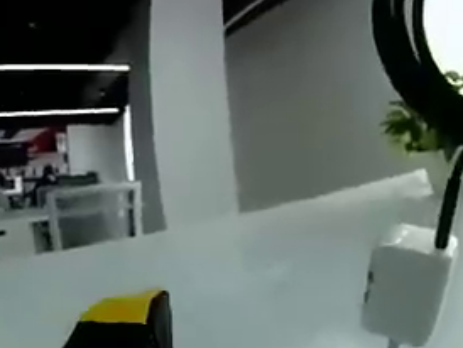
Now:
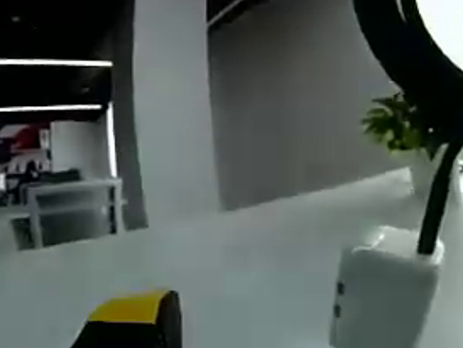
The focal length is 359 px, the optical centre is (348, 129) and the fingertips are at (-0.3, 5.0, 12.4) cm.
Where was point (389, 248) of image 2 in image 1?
[409, 244]
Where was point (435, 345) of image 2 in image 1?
[451, 340]
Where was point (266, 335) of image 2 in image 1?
[286, 333]
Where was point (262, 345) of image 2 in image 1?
[283, 342]
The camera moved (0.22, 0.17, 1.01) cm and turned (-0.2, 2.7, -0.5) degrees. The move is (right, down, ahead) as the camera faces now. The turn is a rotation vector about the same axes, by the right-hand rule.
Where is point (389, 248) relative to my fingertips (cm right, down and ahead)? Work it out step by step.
Same point in image 1: (409, 244)
Lens distortion: small
Corrected for the turn = (409, 244) rotated by (0.2, -2.7, 0.5) degrees = (391, 242)
Disparity in y = 242 - 248 = -6 px, too small to triangulate
Depth ≈ 10.0 cm
Right of the camera ≈ 1.2 cm
Down from the camera ≈ 3.5 cm
From the fingertips = (right, down, depth) - fingertips = (1.2, 3.5, 10.0) - (-0.3, 5.0, 12.4) = (1.5, -1.5, -2.4) cm
Between the fingers? maybe
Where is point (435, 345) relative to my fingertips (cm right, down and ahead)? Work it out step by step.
Same point in image 1: (451, 340)
Lens distortion: too large to triangulate
Depth ≈ 22.7 cm
Right of the camera ≈ 6.4 cm
Down from the camera ≈ 16.1 cm
From the fingertips = (right, down, depth) - fingertips = (6.4, 16.1, 22.7) - (-0.3, 5.0, 12.4) = (6.7, 11.1, 10.3) cm
Between the fingers? no
